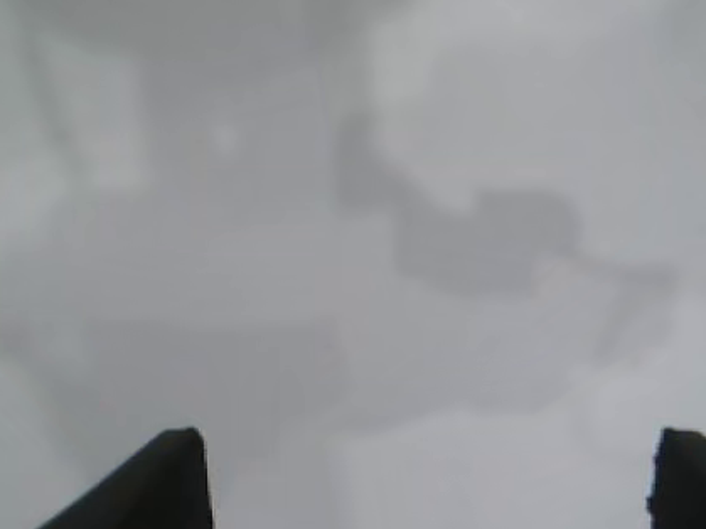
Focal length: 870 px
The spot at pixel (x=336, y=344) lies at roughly 222 millimeters from the camera.
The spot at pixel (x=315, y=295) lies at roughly 218 millimeters from the camera.
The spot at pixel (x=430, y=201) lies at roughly 210 millimeters from the camera.
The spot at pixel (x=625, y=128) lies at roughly 203 millimeters from the camera.
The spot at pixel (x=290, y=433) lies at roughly 230 millimeters from the camera.
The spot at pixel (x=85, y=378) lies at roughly 228 millimeters from the camera.
